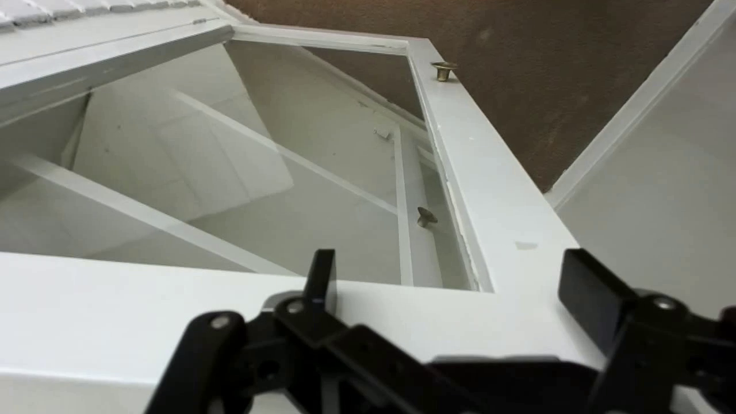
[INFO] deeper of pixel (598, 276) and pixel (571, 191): pixel (571, 191)
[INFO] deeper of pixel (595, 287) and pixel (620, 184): pixel (620, 184)
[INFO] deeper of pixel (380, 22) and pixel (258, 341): pixel (380, 22)
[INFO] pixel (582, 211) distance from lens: 1095 mm
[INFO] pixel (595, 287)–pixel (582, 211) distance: 1073 mm
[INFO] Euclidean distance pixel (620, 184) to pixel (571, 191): 165 mm
